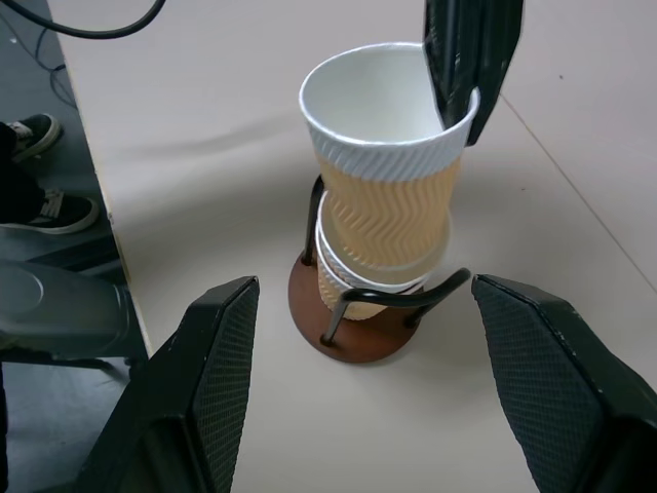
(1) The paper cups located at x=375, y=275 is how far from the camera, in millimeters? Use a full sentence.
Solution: From the lens, the paper cups located at x=375, y=275 is about 199 millimetres away.
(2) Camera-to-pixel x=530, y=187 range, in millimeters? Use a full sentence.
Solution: Pixel x=530, y=187 sits 368 millimetres from the camera.
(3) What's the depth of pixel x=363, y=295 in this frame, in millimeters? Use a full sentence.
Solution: In camera coordinates, pixel x=363, y=295 has a depth of 189 millimetres.
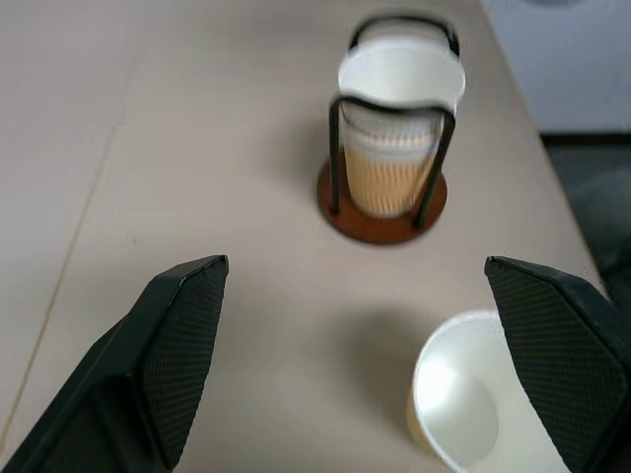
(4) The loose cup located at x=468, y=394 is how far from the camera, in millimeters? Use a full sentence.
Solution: From the lens, the loose cup located at x=468, y=394 is about 242 millimetres away.
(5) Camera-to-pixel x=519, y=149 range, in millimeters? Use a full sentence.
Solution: Pixel x=519, y=149 sits 340 millimetres from the camera.
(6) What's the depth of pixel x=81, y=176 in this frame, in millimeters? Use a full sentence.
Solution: In camera coordinates, pixel x=81, y=176 has a depth of 347 millimetres.
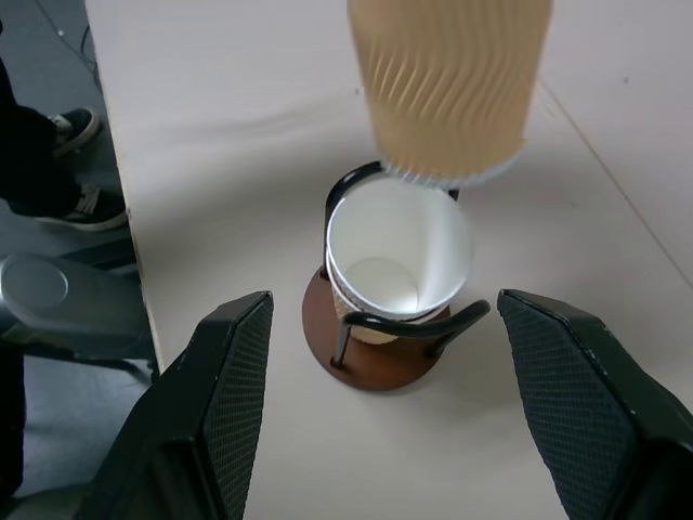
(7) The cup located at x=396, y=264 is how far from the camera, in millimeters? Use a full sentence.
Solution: From the lens, the cup located at x=396, y=264 is about 295 millimetres away.
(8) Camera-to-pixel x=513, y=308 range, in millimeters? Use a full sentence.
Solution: Pixel x=513, y=308 sits 99 millimetres from the camera.
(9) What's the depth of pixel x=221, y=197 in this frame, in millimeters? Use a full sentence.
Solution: In camera coordinates, pixel x=221, y=197 has a depth of 345 millimetres.
